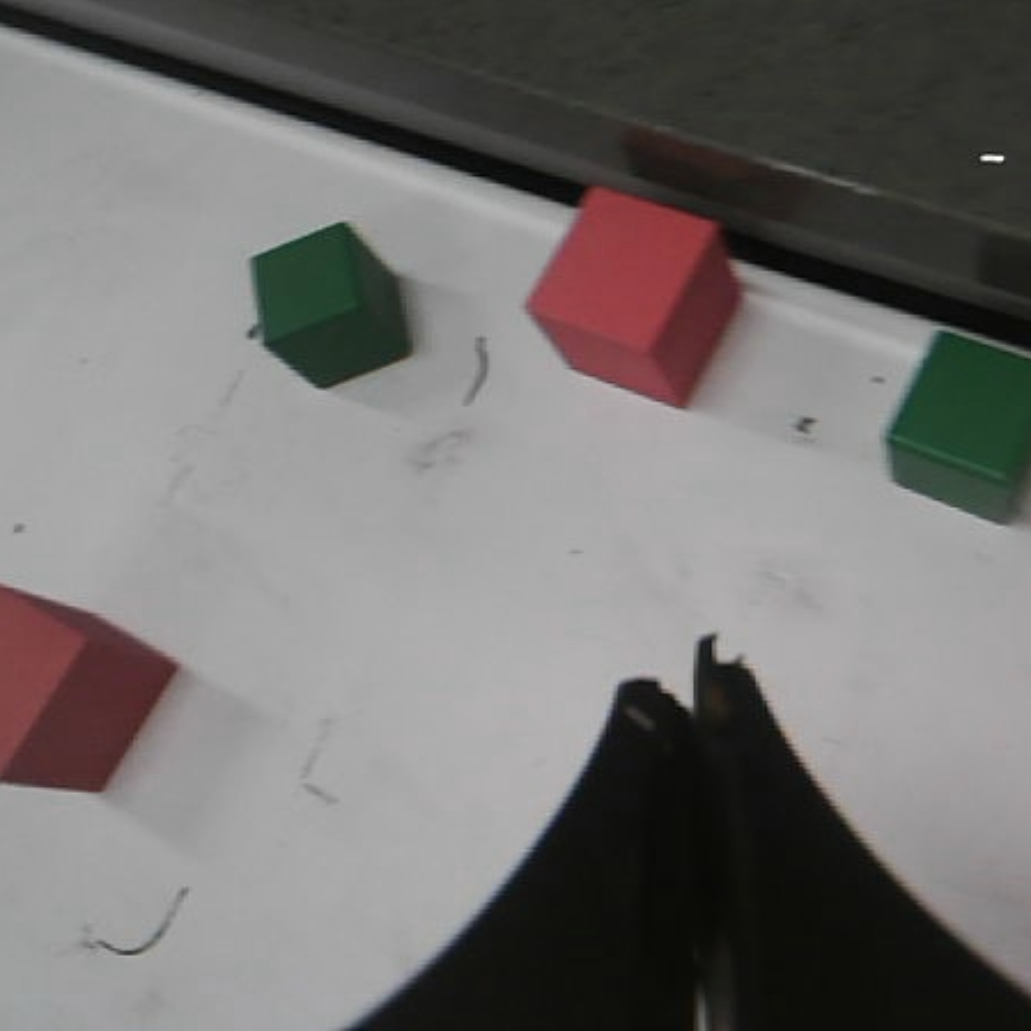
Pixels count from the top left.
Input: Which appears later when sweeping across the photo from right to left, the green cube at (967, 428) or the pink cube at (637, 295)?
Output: the pink cube
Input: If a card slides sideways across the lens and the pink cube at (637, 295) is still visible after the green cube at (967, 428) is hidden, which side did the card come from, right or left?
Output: right
